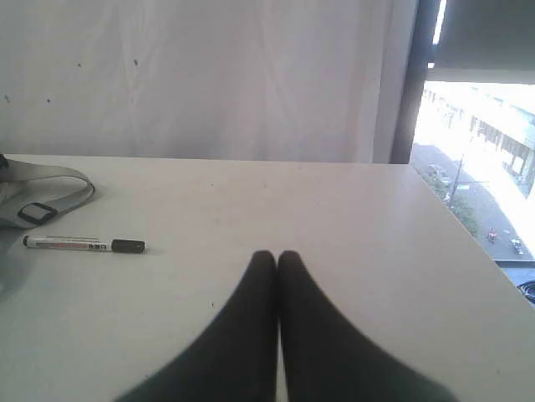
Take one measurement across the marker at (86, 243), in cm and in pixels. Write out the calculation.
Actual size ≈ 14.7 cm
Opposite edges: (22, 240), (143, 247)
Size in pixels = √((143 - 22)² + (247 - 240)²) = 121 px
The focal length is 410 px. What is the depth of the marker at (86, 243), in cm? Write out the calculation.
Depth = focal length · actual size / size in pixels = 410 · 14.7 / 121 = 49.8 cm
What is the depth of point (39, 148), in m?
0.80
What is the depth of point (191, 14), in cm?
70.8
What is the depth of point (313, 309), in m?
0.09
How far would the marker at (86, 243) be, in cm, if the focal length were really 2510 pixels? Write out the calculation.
Depth = focal length · actual size / size in pixels = 2510 · 14.7 / 121 = 304.9 cm
